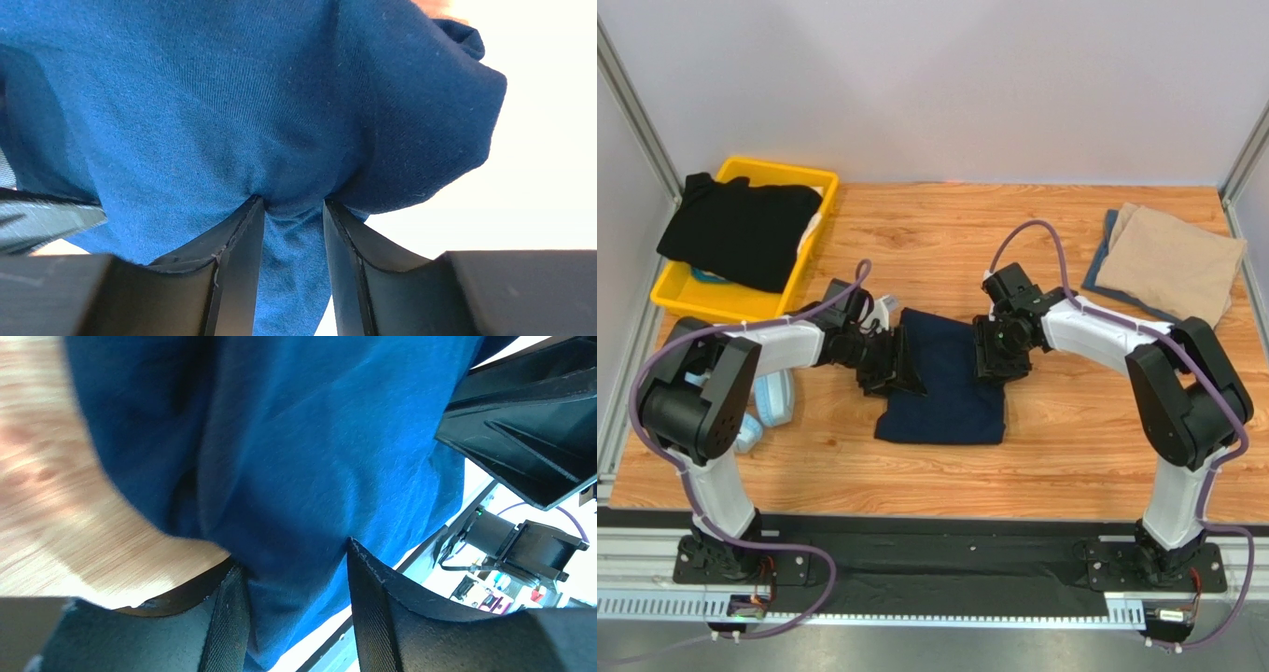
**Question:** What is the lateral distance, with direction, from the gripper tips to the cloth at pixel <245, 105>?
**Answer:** 0.7 inches left

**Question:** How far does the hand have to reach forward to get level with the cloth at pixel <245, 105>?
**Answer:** 0.5 inches

